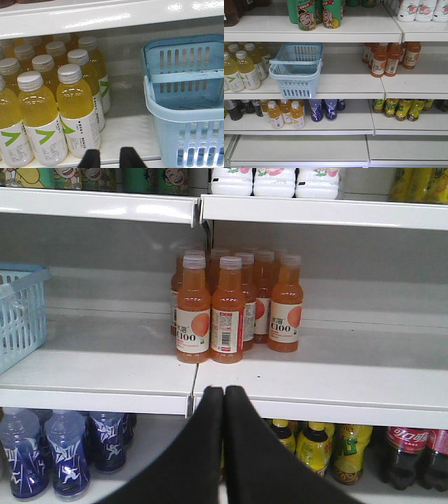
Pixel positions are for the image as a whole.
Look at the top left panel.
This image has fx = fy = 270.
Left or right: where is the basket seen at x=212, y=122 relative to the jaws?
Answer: right
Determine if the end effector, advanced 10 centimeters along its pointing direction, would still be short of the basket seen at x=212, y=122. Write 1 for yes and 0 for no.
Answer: 1
